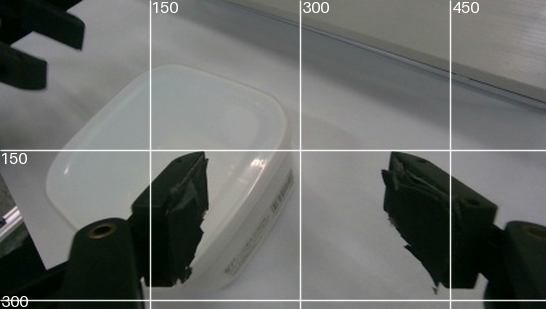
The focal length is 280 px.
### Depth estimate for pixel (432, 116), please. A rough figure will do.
20 cm

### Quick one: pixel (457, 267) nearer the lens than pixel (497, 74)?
yes

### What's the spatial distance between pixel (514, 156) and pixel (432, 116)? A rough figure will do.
5 cm

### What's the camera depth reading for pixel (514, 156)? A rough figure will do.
18 cm

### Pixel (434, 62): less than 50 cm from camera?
yes

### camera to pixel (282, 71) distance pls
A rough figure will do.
26 cm

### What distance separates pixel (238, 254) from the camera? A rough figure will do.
18 cm

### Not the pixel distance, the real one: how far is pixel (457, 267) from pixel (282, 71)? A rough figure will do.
22 cm

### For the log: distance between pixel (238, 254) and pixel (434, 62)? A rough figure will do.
20 cm

